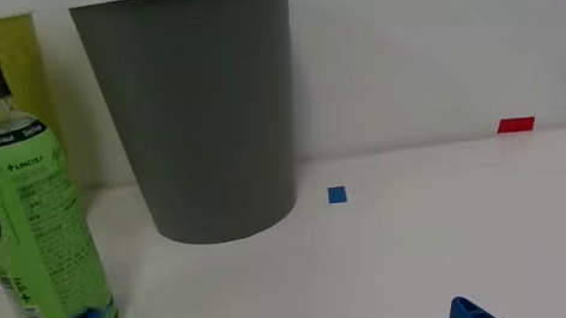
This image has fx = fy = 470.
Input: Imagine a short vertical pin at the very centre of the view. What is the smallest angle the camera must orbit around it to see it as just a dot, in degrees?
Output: 68
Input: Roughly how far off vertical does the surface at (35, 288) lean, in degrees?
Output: 0
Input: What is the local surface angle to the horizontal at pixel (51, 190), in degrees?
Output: 90
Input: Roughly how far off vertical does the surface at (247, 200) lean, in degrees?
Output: 3
